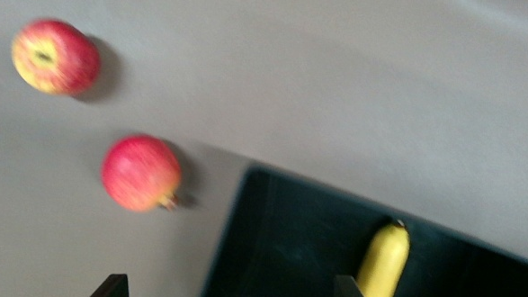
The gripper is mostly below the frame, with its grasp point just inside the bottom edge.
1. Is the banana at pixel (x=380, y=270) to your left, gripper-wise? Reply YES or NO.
NO
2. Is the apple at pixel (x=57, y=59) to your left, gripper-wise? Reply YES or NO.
YES
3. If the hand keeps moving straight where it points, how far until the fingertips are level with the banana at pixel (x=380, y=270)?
Roughly 215 mm
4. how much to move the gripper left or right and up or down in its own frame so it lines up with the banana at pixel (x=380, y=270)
152 mm to the right, 77 mm down
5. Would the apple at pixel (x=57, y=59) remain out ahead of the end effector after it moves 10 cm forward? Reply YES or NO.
YES
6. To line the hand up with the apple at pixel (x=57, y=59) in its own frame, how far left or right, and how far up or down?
173 mm to the left, 143 mm up
